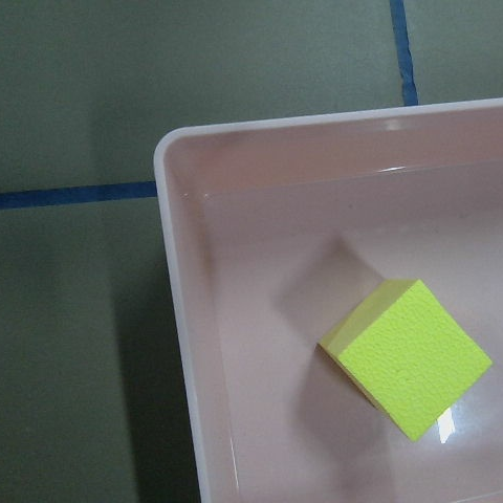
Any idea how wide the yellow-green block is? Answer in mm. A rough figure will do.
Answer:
about 79 millimeters
